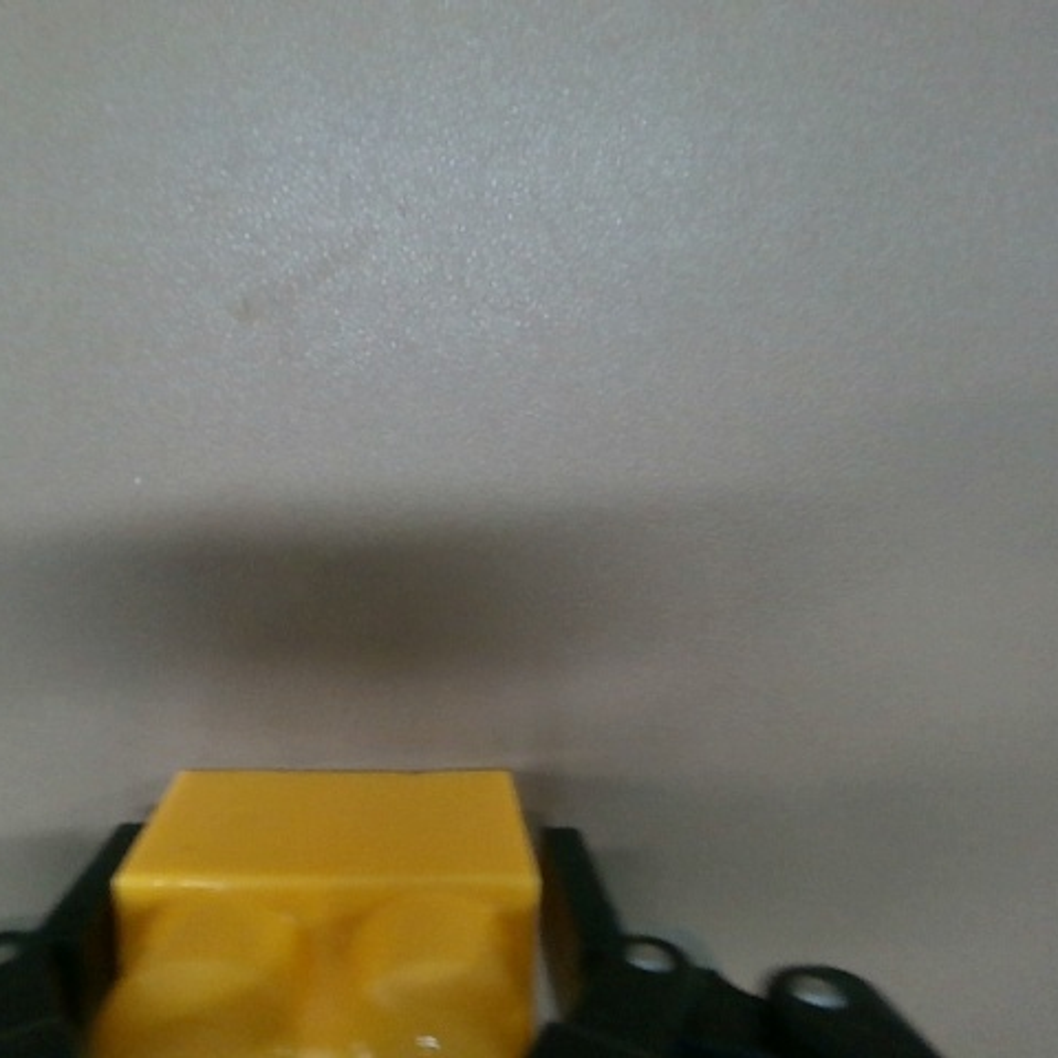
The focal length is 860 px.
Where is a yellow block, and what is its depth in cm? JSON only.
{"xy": [311, 913], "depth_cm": 12.1}
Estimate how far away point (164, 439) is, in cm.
14.6
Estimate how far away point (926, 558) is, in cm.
15.2
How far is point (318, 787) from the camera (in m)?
0.15
